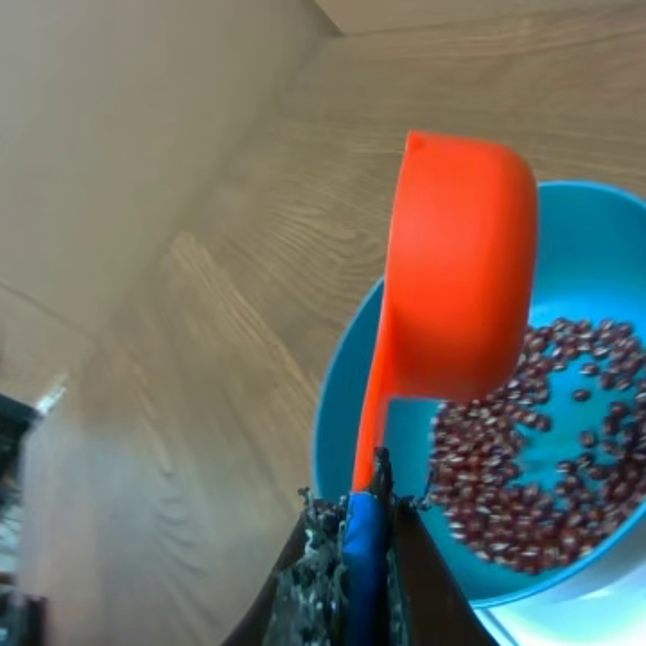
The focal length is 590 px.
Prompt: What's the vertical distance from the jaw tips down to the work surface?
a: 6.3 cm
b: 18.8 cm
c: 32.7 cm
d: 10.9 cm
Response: b: 18.8 cm

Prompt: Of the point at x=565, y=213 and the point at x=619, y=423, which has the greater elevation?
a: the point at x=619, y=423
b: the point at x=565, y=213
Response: b: the point at x=565, y=213

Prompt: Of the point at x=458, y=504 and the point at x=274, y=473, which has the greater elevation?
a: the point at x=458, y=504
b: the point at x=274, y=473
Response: a: the point at x=458, y=504

